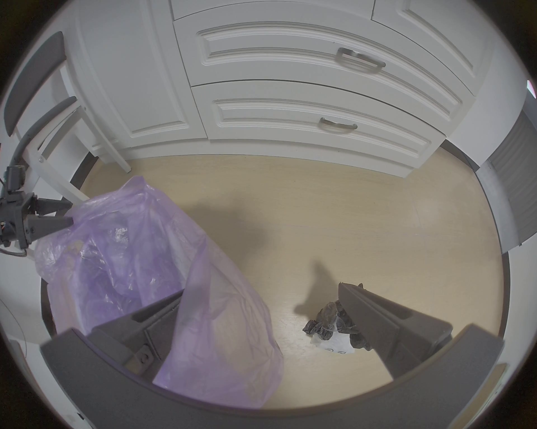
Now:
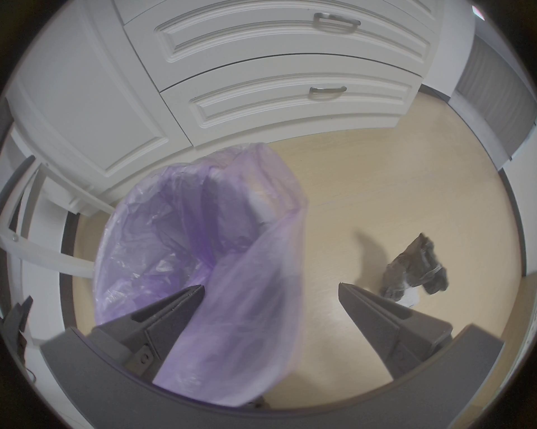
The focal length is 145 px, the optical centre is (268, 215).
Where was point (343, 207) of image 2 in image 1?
[314, 235]
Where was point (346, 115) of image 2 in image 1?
[354, 153]
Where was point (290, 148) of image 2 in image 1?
[290, 167]
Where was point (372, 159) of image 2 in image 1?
[365, 202]
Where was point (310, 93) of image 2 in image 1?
[320, 123]
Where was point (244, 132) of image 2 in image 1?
[254, 141]
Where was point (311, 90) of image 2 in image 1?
[322, 120]
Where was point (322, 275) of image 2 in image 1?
[268, 286]
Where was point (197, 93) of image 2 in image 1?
[220, 97]
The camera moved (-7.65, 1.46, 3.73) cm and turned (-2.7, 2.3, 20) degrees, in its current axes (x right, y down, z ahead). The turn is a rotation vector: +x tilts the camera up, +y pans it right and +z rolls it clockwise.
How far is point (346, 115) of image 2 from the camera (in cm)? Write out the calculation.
In image 1: (354, 153)
Lens distortion: too large to triangulate
Depth by eye ≈ 38.7 cm
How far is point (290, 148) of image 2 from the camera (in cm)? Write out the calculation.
In image 1: (290, 167)
Lens distortion: small
Corrected for the turn = (290, 167) rotated by (2.7, -2.3, -20) degrees = (265, 156)
Disparity in x = 265 − 290 = -25 px
Pixels from centre = 265 − 268 = -3 px
Depth = (focal length × move right − pixels from centre × move ahead) / disparity = (145 × (-7.65) − (-3) × 3.73) / (-25) = (-1109.25 − (-11.19)) / (-25) = -1098.06 / (-25) = 43.9 cm
